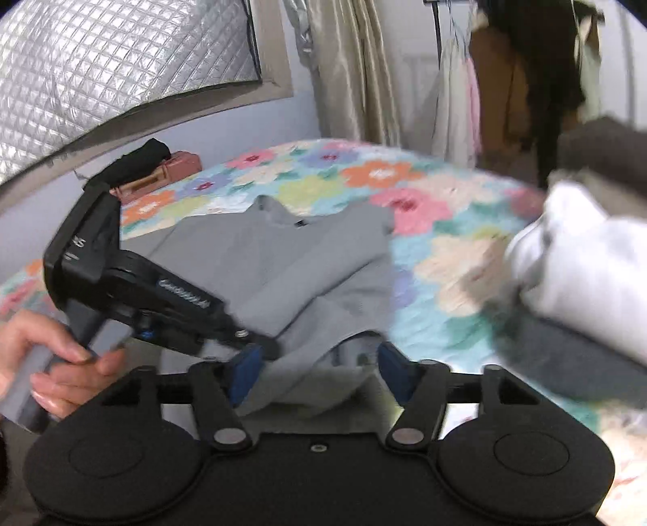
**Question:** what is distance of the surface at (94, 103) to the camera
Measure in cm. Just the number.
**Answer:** 70.9

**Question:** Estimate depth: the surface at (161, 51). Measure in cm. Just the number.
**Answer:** 74.4

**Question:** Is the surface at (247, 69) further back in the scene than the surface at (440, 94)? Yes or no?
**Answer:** Yes.

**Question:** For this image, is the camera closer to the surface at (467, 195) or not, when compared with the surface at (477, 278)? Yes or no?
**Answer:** No.

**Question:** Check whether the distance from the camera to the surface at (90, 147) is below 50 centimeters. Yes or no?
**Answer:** No.

